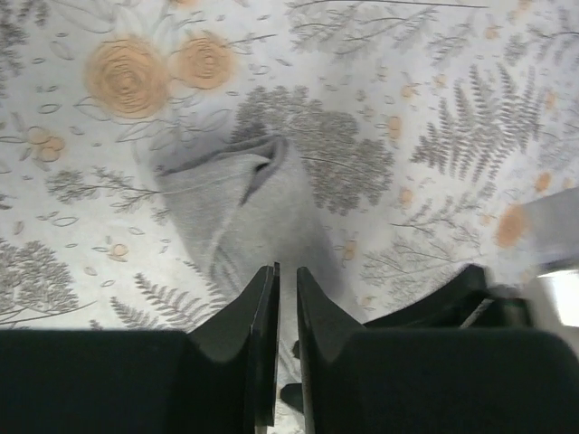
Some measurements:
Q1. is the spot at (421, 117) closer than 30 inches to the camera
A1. Yes

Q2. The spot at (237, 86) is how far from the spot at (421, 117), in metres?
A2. 0.145 metres

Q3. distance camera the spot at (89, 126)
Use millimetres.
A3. 196 millimetres

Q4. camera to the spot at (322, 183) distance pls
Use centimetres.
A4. 27.0 centimetres

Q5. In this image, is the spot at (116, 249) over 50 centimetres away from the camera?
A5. No

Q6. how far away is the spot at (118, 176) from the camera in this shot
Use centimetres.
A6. 20.9 centimetres

